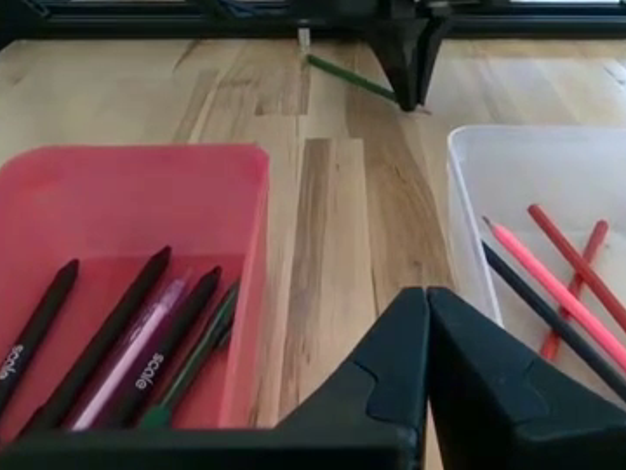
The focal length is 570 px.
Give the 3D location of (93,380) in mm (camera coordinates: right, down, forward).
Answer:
(-95, 64, 262)

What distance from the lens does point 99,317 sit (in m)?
0.292

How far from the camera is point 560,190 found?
0.312 meters

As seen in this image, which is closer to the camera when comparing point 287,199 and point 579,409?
point 579,409

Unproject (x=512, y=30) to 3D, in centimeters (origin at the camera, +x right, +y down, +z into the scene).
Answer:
(22.4, -23.0, 60.3)

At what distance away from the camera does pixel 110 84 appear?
0.527 meters

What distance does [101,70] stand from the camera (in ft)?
1.818

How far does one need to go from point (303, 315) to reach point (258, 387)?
4.6 centimetres

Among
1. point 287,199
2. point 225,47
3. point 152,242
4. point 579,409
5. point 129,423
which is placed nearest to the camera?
point 579,409

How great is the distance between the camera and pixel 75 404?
252 mm

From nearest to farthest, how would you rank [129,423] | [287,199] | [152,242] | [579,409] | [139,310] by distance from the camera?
[579,409], [129,423], [139,310], [152,242], [287,199]

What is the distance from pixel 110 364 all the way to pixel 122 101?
294 millimetres

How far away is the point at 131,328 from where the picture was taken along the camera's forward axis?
0.938 feet

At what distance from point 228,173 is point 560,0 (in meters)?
0.564

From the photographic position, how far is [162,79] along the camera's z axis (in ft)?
1.745

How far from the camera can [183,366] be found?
0.851 ft

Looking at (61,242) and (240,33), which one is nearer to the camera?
(61,242)

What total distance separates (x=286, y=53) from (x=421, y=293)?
52.0 cm

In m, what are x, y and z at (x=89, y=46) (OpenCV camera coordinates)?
(-0.231, -0.197, 0.607)

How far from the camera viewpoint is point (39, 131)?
456 mm

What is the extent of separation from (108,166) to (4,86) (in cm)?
30.6

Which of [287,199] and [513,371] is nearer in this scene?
[513,371]

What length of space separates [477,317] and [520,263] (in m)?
0.217
